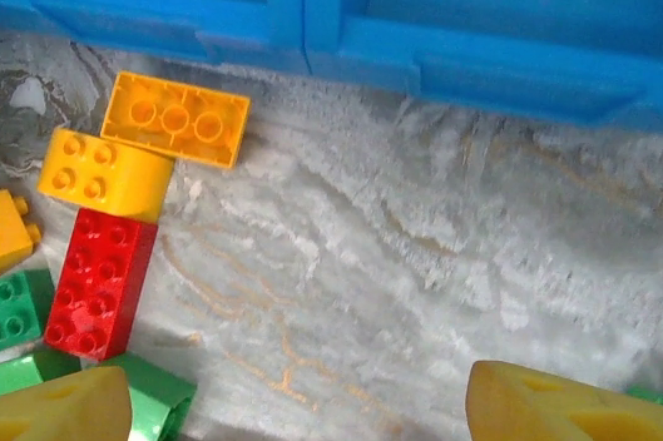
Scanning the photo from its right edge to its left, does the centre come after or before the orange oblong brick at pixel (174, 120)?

before

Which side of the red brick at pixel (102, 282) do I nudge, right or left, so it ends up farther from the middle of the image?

right

